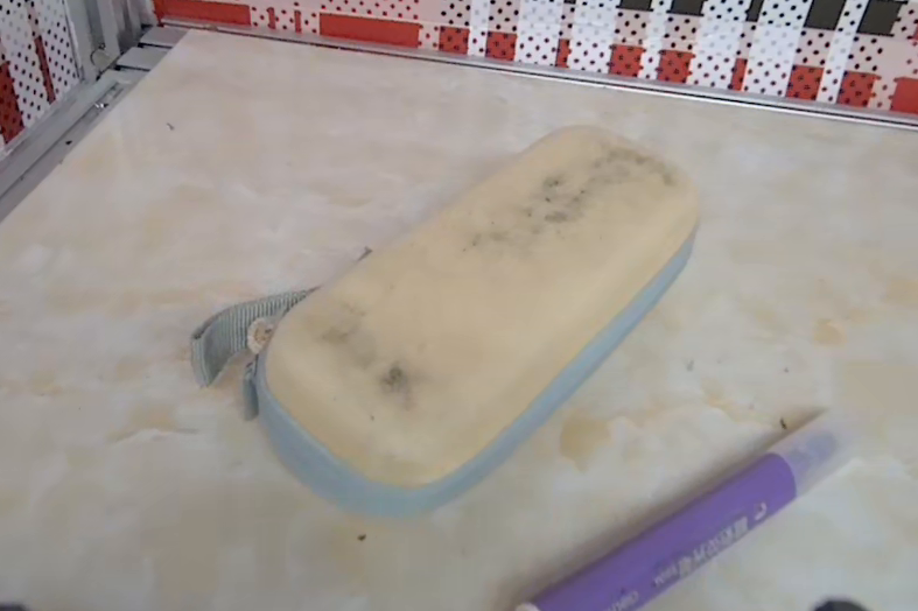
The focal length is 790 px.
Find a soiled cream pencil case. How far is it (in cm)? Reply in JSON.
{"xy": [477, 308], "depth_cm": 23.9}
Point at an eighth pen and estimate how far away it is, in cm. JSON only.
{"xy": [680, 550], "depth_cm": 22.0}
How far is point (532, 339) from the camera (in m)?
0.238
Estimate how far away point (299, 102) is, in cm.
42.0
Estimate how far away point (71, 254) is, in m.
0.318
